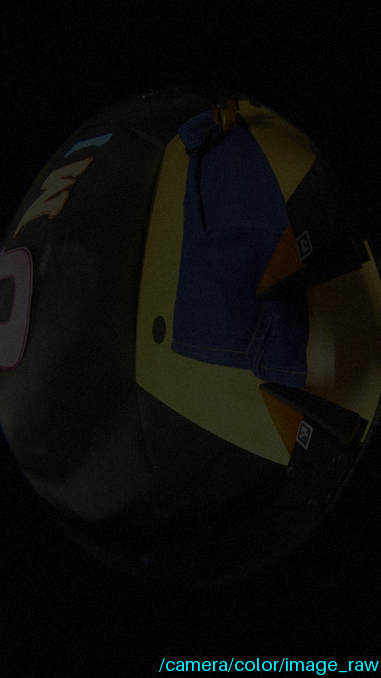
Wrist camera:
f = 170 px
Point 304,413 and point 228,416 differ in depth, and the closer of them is point 304,413.
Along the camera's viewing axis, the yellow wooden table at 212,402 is 197 mm out.
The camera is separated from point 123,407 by 333 mm.
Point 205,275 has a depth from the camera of 194 mm.
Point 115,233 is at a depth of 310 mm.
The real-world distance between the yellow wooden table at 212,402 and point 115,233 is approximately 428 mm.
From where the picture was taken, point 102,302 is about 306 mm away.
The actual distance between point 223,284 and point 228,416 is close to 148 mm.
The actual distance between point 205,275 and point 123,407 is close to 337 mm.
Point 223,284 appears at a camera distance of 170 mm.
